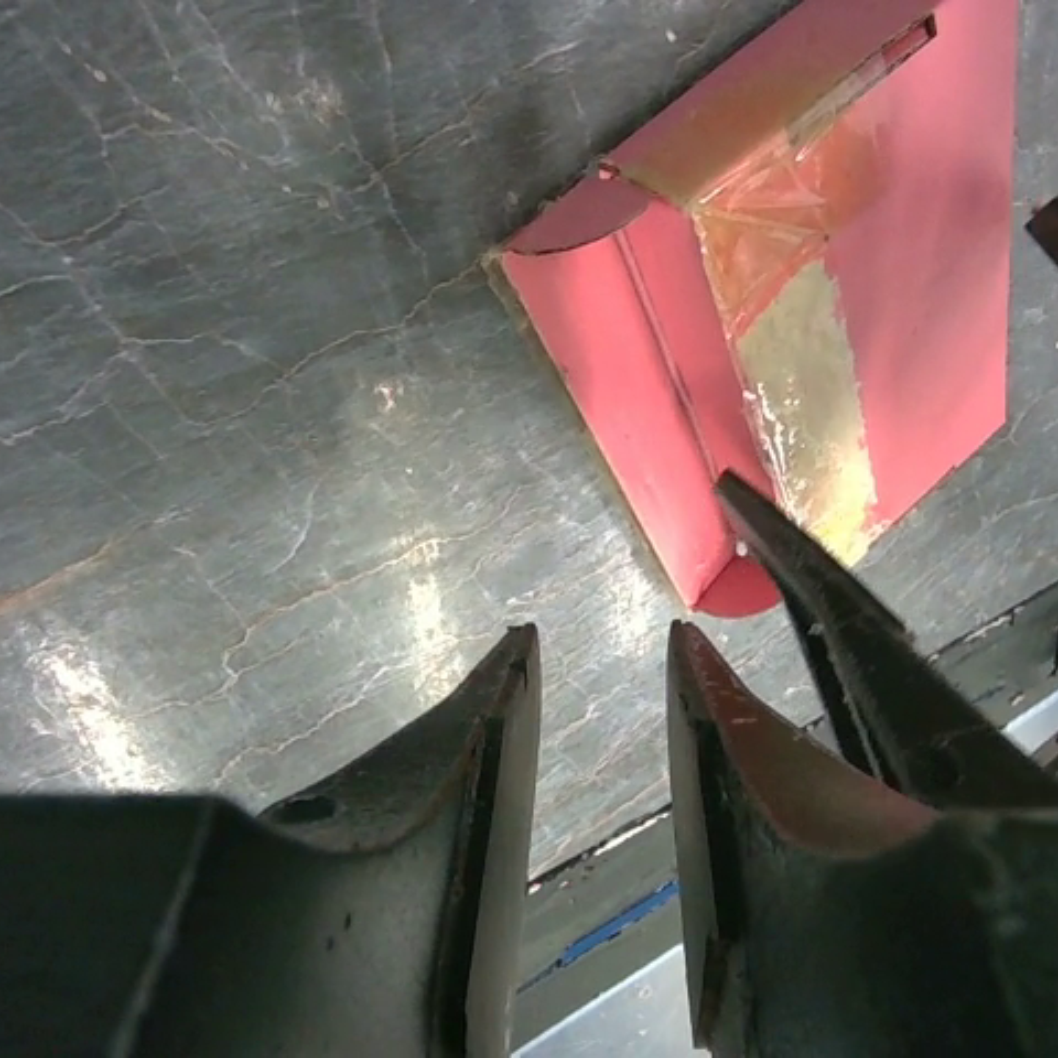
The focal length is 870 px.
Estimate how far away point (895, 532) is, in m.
0.298
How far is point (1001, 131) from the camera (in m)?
0.172
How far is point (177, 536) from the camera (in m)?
0.151
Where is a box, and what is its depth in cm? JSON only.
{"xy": [763, 296], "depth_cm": 15.7}
